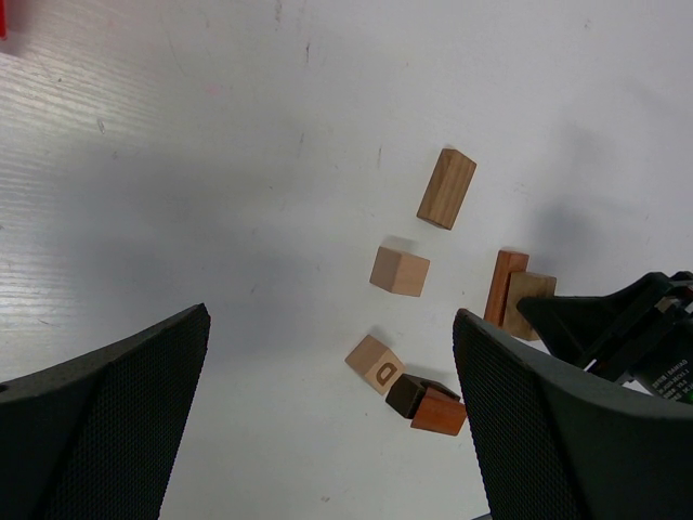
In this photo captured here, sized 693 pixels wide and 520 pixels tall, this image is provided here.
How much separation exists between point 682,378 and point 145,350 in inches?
13.07

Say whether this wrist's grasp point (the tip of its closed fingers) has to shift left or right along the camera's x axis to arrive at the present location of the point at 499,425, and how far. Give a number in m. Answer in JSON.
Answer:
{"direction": "right", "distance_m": 0.043}

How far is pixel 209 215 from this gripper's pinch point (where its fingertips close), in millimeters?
145

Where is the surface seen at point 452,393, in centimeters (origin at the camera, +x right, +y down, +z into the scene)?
(10.0, 12.2, 39.5)

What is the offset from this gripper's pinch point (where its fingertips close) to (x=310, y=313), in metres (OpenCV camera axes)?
(-0.020, 0.020, 0.169)

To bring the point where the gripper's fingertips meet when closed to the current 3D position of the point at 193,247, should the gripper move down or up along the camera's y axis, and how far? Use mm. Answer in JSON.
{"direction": "up", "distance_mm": 27}

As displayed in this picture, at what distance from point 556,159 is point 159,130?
14.53 inches

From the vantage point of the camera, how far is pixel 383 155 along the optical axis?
317 mm

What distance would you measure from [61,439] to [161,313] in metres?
0.198

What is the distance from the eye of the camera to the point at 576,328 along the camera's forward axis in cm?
34.0

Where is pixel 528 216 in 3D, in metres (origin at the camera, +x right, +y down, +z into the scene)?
(0.185, -0.047, 0.423)

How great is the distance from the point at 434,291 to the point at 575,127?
230mm

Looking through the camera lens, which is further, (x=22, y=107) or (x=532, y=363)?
(x=22, y=107)

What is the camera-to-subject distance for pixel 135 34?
220 millimetres

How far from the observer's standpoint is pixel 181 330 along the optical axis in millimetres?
126

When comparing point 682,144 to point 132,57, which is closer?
point 132,57

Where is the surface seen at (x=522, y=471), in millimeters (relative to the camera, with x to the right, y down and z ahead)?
(37, 44, 88)

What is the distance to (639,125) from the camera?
0.488 meters

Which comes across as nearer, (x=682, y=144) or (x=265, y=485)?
(x=265, y=485)

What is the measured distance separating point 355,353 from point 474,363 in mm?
229

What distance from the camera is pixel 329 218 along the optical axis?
30.6 centimetres

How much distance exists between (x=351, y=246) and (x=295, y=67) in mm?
129

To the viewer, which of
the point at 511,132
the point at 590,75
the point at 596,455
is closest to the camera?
the point at 596,455

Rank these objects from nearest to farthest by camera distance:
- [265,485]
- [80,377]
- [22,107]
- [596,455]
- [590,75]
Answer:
[596,455]
[80,377]
[22,107]
[265,485]
[590,75]

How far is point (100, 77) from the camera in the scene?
0.710ft

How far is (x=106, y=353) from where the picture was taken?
0.098 m

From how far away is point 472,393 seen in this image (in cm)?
12.2
